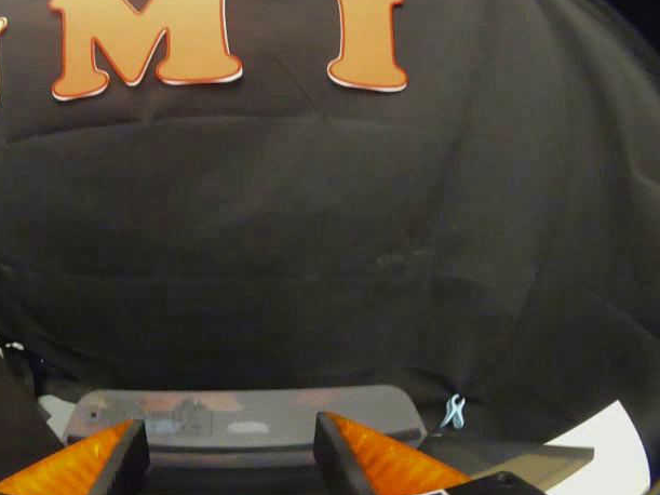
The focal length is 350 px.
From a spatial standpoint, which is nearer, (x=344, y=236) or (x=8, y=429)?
(x=8, y=429)

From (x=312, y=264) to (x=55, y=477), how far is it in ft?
2.390

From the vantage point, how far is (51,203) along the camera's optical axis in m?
0.552

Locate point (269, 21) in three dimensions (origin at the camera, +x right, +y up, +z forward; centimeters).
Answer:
(-6.8, 49.7, 51.8)

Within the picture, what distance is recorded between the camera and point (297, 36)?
54.7cm

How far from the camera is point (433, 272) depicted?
892mm

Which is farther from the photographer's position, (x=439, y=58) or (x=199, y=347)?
(x=199, y=347)

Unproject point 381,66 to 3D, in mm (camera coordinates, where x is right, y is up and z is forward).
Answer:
(137, 420, 616)

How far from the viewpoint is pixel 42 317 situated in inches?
27.59

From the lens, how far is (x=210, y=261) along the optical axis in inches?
28.16

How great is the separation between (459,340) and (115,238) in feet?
3.382

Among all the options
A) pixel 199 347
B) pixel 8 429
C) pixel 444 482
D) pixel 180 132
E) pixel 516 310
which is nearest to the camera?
pixel 444 482

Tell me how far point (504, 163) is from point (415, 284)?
44.1cm

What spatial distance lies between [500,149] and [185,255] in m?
0.818

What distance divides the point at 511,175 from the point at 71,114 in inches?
40.06

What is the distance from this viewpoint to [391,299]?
35.38 inches

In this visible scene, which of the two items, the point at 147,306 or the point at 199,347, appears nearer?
the point at 147,306

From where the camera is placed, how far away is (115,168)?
0.567 metres

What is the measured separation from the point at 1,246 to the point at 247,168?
66.0 cm

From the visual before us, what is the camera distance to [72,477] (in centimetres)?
6.2

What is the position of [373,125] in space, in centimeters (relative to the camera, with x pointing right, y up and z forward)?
(10.2, 28.2, 67.1)

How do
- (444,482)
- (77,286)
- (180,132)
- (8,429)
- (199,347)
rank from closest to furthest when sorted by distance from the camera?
(444,482) → (8,429) → (180,132) → (77,286) → (199,347)

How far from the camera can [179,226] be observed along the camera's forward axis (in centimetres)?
66.1
